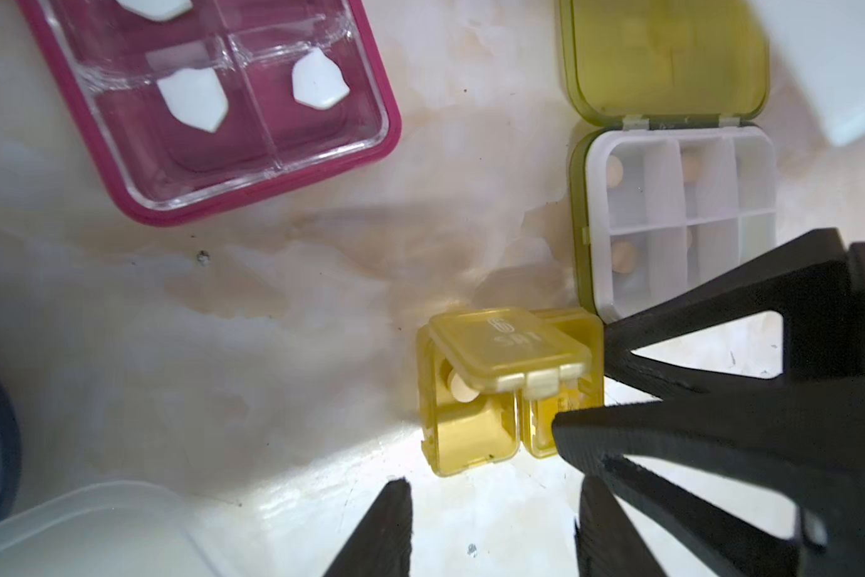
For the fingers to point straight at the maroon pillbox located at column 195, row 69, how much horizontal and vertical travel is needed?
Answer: 7.0 centimetres to the left, then 8.3 centimetres up
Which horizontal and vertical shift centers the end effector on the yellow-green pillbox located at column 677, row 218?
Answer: 7.7 centimetres to the right, then 2.9 centimetres up
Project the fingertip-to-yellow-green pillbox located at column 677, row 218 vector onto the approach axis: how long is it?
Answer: About 9.9 centimetres
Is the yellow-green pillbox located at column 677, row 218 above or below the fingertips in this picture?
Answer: Above
